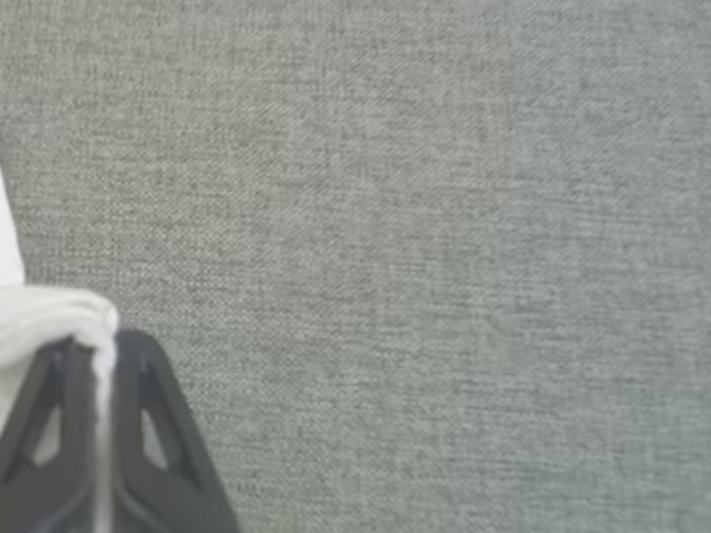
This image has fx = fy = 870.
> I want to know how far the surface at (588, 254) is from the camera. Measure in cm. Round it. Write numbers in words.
eighteen centimetres
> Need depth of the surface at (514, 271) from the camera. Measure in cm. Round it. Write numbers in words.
seventeen centimetres
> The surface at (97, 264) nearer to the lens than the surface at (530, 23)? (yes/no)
yes
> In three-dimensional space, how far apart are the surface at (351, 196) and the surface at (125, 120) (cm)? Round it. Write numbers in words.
four centimetres
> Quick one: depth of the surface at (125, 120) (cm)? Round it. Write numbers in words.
sixteen centimetres
